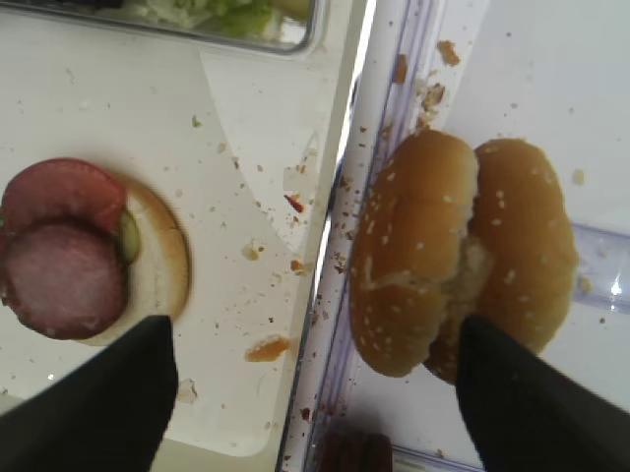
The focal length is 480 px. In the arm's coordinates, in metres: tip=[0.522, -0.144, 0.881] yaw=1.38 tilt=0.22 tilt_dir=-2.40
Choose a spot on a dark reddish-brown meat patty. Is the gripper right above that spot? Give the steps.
Dark reddish-brown meat patty: pixel (62, 284)
Where the gripper would land: (340, 284)
Gap right in the image ≈ -0.128 m
Gap up in the image ≈ -0.020 m
Image right, in the arm's axes = (cos(yaw), sin(yaw)) = (cos(1.38), sin(1.38)) = (0.190, 0.982)
Image up, in the arm's axes = (-sin(yaw), cos(yaw)) = (-0.982, 0.190)
Move = gap right · image right + gap up · image up = -0.128 · (0.190, 0.982) + (-0.020) · (-0.982, 0.190) = (-0.005, -0.129) m
Goal = tip + move = (0.522, -0.144) + (-0.005, -0.129) = (0.517, -0.273) m
Length of the move = √((-0.005)² + (-0.129)²) = 0.129 m
Lined up (within 0.02 m)? 0.129 ≥ 0.02, so no
